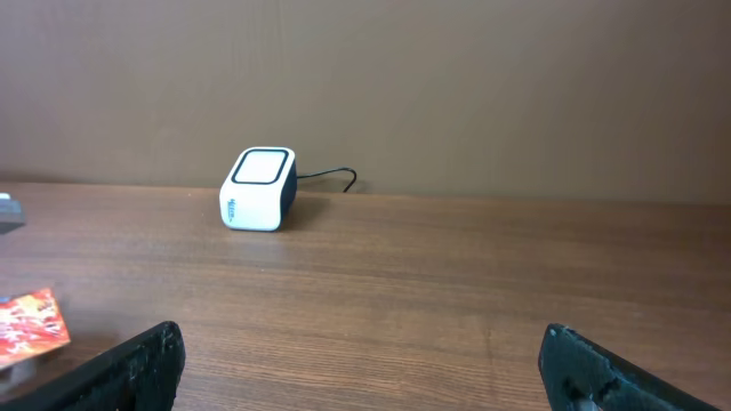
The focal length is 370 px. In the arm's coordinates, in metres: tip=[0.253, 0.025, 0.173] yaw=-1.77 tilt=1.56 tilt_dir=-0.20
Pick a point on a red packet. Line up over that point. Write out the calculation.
Red packet: at (34, 332)
Going straight down, the gripper lands: below the image
Error right in the image ≈ -0.278 m
Error up in the image ≈ 0.160 m
Image right, in the arm's axes = (cos(yaw), sin(yaw)) = (cos(-1.77), sin(-1.77)) = (-0.198, -0.980)
Image up, in the arm's axes = (-sin(yaw), cos(yaw)) = (0.980, -0.198)
Move = error right × image right + error up × image up = -0.278 × (-0.198, -0.980) + 0.160 × (0.980, -0.198) = (0.212, 0.241) m
Target = tip + move = (0.253, 0.025) + (0.212, 0.241) = (0.465, 0.266) m
Length of the move = √(0.212² + 0.241²) = 0.321 m
Lined up to begin with (within 0.02 m)? 0.321 ≥ 0.02, so no
